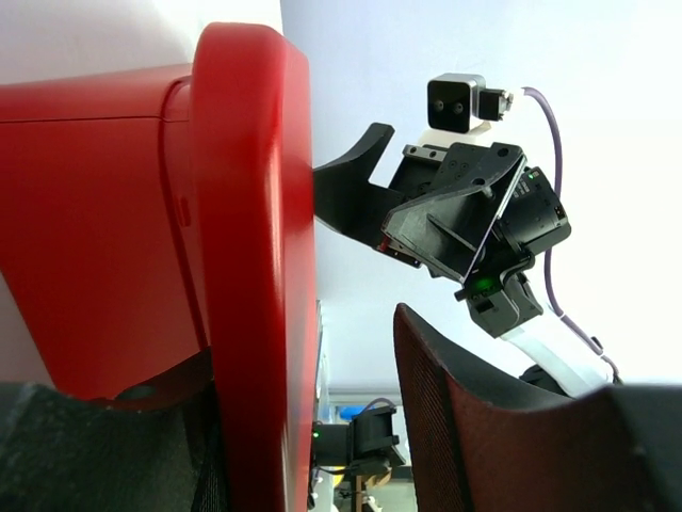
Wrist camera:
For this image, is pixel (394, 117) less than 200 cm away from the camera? Yep.
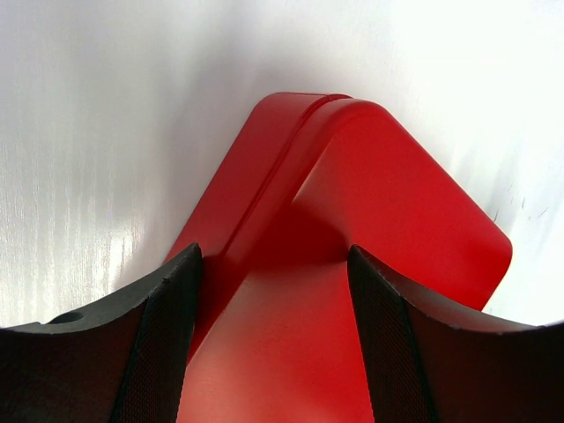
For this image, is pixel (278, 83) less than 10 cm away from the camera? Nope.
